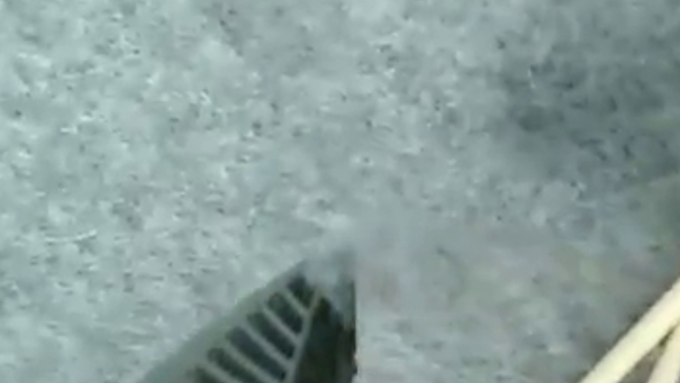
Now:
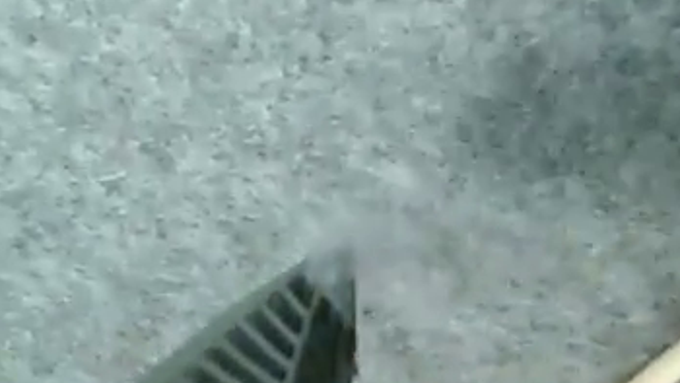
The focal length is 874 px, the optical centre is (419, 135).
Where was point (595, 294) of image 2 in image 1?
[518, 327]
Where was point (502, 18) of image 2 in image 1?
[423, 86]
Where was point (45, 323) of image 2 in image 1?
[16, 381]
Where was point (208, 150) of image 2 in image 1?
[172, 208]
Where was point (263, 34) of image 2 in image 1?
[222, 103]
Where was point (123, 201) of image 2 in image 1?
[94, 258]
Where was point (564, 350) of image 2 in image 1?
out of view
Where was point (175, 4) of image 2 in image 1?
[146, 80]
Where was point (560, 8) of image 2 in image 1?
[470, 77]
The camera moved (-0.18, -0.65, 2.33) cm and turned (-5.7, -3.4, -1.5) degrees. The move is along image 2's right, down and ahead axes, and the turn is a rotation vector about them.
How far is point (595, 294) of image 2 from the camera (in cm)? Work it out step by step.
Match in image 1: (518, 327)
Lens distortion: small
With the camera's turn undone = (518, 327) rotated by (5.7, 3.4, 1.5) degrees = (565, 242)
Shift in y = 242 - 294 = -52 px
Pixels from centre = 242 - 135 = 107 px
Depth = (focal length * move down - pixels from centre * move ahead) / shift = (874 * (-0.65) - 107 * 2.33) / (-52) = (-568.1 - 249.31) / (-52) = -817.41 / (-52) = 15.7 cm
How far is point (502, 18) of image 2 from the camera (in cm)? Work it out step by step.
Match in image 1: (423, 86)
Lens distortion: small
With the camera's turn undone = (423, 86) rotated by (5.7, 3.4, 1.5) degrees = (478, -1)
Shift in x = 478 - 502 = -24 px
Pixels from centre = 478 - 419 = 59 px
Depth = (focal length * move right - pixels from centre * move ahead) / shift = (874 * (-0.18) - 59 * 2.33) / (-24) = (-157.32 - 137.47) / (-24) = -294.79 / (-24) = 12.3 cm
